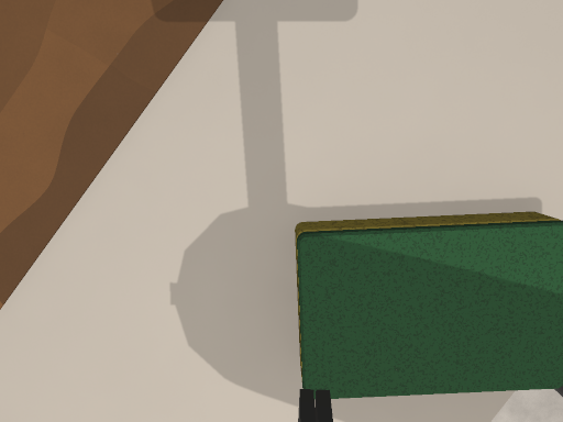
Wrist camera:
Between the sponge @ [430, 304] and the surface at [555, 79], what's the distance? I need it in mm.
Roughly 105mm.
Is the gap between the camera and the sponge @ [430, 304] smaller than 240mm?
Yep.
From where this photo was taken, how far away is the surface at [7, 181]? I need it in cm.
18.7cm, roughly.
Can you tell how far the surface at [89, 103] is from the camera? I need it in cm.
Depth: 18.2cm.
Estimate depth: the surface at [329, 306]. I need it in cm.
I'd say 17.2cm.
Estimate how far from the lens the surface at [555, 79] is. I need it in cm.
Roughly 18.3cm.
